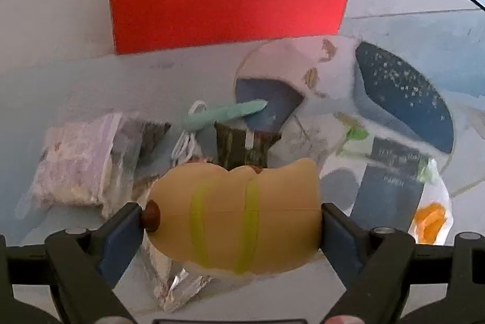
What distance separates the open red box from the camera?
A. 28.1 centimetres
B. 19.2 centimetres
C. 41.2 centimetres
C.
Any idea how wide the tan plush toy is?
A. 2.2 centimetres
B. 6.9 centimetres
C. 3.9 centimetres
C.
What's the camera depth reading for the tan plush toy?
A. 3.5 centimetres
B. 6.8 centimetres
C. 13.3 centimetres
C.
